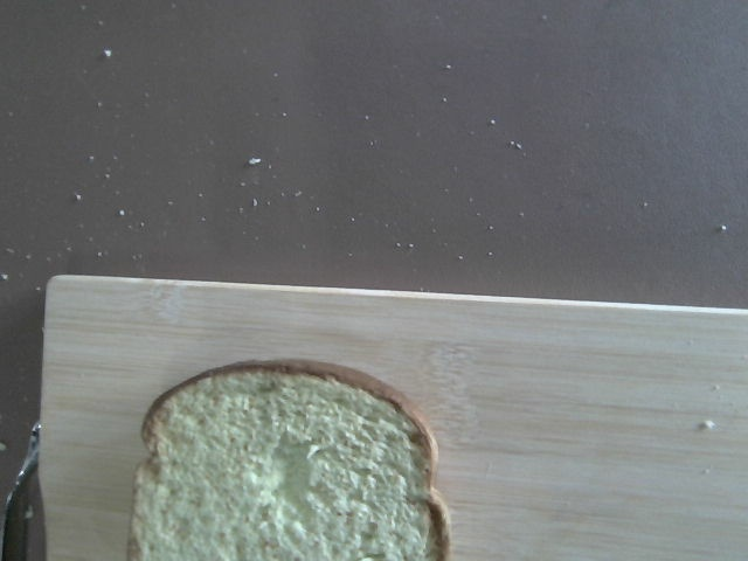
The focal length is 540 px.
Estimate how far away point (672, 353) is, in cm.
18.9
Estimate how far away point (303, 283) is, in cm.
22.1
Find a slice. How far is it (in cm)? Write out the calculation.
Position in the image: (281, 466)
Edge pixels: (145, 462), (431, 462)
Size in the image = 431 - 145 = 286 px
True size: about 10.2 cm
Depth = focal length * true size / size in the image = 540 * 10.2 / 286 = 19.3 cm
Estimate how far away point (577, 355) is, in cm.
19.2
